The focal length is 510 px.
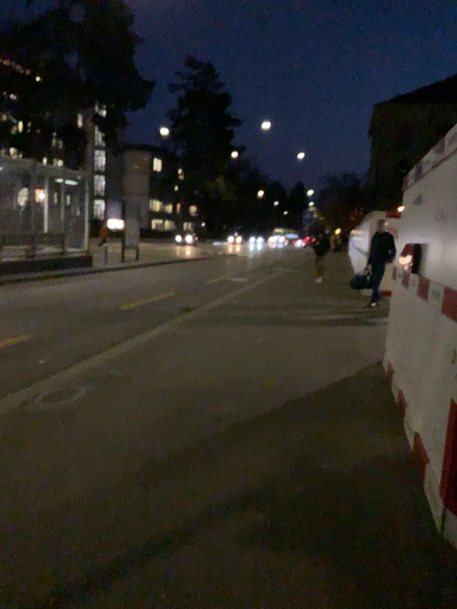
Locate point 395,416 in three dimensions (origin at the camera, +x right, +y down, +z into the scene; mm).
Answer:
(1327, 939, 4055)

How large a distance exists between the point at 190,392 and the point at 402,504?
2120mm

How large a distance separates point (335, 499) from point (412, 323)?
1687 millimetres

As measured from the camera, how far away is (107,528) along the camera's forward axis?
7.64ft

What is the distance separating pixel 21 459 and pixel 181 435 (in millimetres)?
1003

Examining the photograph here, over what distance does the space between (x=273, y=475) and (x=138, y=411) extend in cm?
134

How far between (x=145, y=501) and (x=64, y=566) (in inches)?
22.6

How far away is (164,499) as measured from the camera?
2609 millimetres

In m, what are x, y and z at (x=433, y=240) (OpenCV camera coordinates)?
(1.53, -0.43, 3.82)

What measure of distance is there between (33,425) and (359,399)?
104 inches

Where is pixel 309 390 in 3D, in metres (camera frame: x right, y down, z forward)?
(0.74, 0.83, 4.62)

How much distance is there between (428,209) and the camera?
3932 millimetres

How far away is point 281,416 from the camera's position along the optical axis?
12.8 feet

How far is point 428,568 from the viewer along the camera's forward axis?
218cm

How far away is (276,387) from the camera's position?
4660mm

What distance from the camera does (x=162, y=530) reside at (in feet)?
7.67

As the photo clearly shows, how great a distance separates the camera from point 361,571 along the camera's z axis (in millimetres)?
2141

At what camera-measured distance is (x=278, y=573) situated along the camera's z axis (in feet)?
6.89
